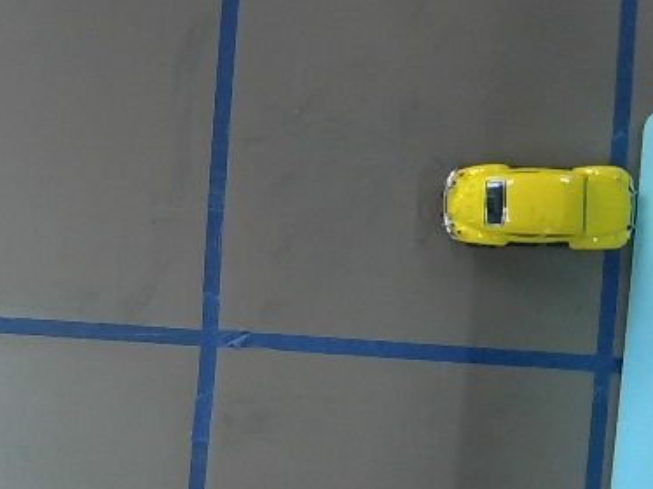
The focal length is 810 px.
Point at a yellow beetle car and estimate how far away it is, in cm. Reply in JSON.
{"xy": [494, 203], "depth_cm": 45.7}
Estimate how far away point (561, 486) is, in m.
0.491
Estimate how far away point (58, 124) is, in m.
0.484
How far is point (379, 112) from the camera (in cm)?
48.4
